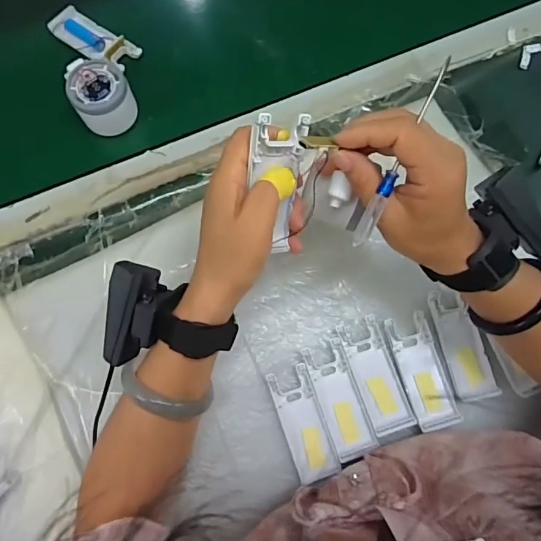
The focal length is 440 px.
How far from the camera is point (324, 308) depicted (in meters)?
0.43

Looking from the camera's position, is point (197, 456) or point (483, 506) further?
point (197, 456)

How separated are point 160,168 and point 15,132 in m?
0.40

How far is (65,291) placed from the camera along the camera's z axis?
1.410ft

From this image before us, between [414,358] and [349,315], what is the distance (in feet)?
0.24

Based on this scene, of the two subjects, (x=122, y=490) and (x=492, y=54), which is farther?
(x=492, y=54)

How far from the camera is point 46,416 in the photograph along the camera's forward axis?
40.6 cm

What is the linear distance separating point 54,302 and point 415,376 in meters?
0.35

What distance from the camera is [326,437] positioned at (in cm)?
40.7

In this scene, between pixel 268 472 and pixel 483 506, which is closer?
pixel 483 506

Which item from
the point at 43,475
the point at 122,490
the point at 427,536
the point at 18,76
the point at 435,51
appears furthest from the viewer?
the point at 18,76

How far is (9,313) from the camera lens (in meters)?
0.42

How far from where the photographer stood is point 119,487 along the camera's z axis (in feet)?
1.06

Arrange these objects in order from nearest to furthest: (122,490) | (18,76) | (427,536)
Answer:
1. (427,536)
2. (122,490)
3. (18,76)

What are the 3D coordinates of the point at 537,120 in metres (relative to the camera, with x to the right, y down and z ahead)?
(0.302, -0.170, 0.502)

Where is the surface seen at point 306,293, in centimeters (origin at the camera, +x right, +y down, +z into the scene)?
(3.5, 2.3, 43.5)

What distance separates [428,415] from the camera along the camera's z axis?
408 mm

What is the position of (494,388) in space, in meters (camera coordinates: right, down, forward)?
(0.208, 0.110, 0.412)

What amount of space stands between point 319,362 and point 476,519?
178 mm

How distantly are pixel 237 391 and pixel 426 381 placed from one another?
179 mm

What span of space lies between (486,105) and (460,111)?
0.03m

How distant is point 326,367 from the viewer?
0.42m

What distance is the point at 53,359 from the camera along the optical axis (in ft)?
1.36
